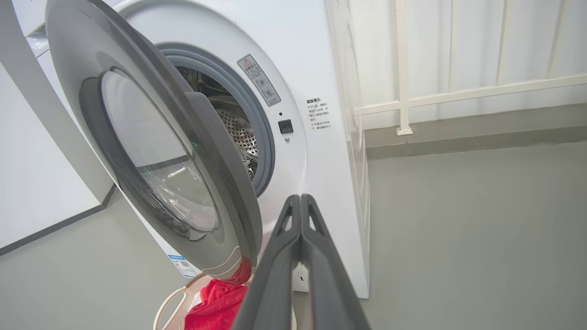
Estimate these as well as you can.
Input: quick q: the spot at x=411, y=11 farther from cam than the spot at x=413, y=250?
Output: yes
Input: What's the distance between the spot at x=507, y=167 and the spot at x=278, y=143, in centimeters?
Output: 87.3cm
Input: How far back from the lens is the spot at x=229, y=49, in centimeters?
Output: 31.9cm
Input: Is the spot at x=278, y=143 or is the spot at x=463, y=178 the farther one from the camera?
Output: the spot at x=463, y=178
